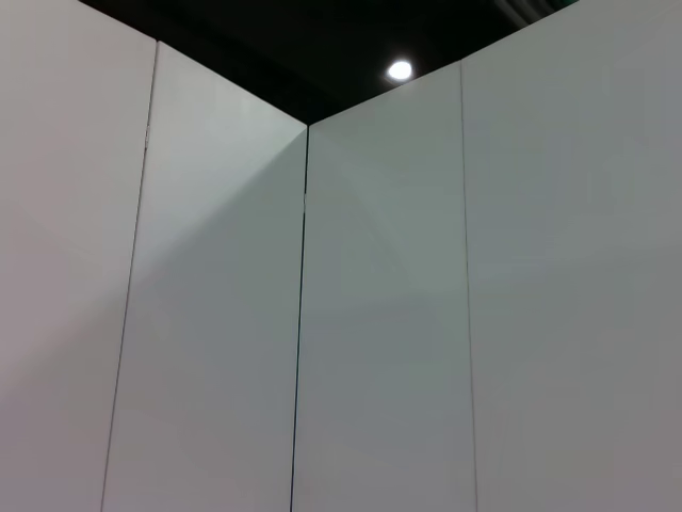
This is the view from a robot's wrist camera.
nearer the camera? the spot at [533, 153] or the spot at [611, 496]
spot at [611, 496]
How far back is the spot at [210, 27] relative to the spot at [288, 218], as seen by the camera in cm?
202.1
Tell me the distance between the spot at [161, 446] and the spot at [289, 162]. Measure in cm.
65.1
Can you estimate how far the spot at [210, 27] is from the spot at [15, 313] in cm?
279.5
Do you think the spot at [289, 162] or the spot at [161, 446] is closer to the camera?
spot at [161, 446]
